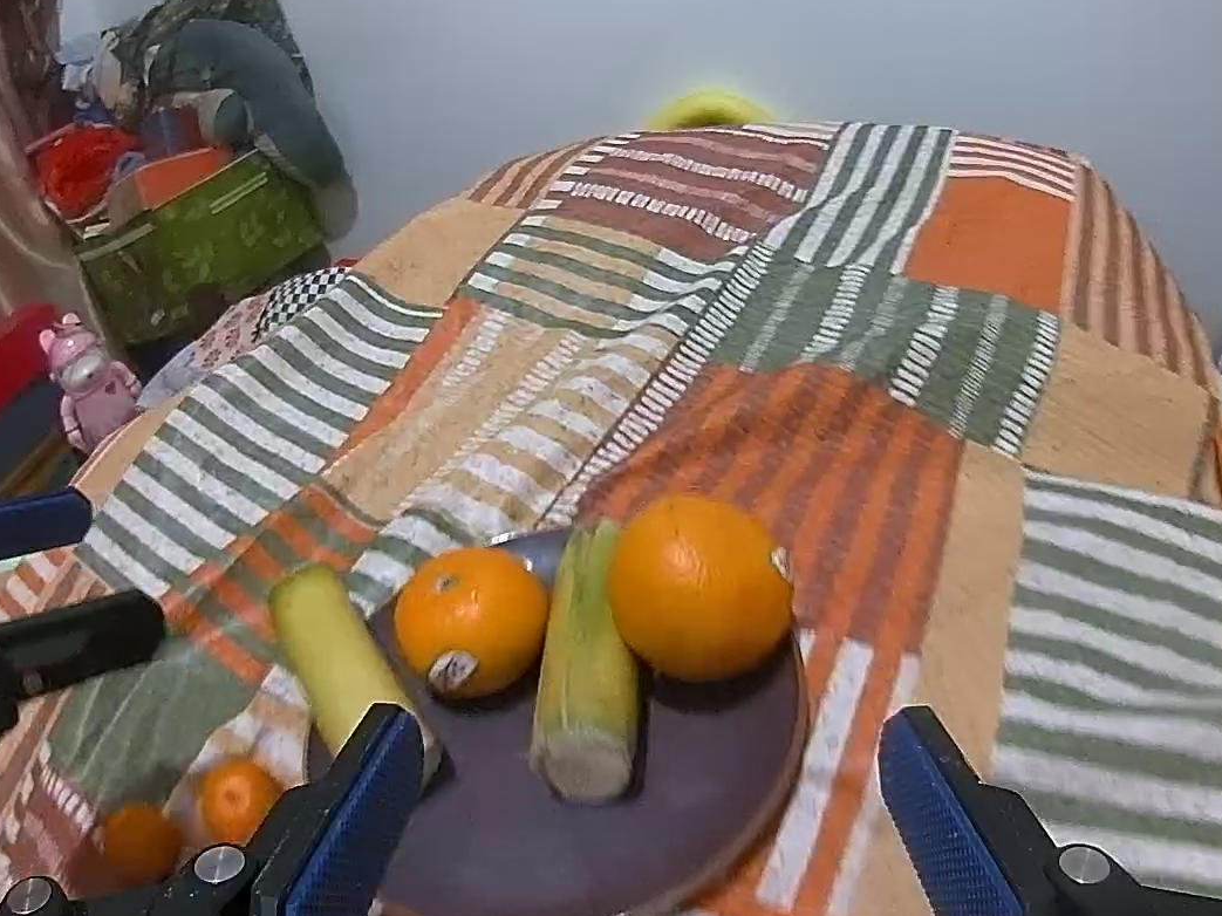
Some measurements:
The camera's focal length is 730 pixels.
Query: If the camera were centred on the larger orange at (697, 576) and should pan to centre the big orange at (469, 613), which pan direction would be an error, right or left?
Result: Right.
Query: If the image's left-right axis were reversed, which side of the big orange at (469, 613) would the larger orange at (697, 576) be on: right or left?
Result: Left.
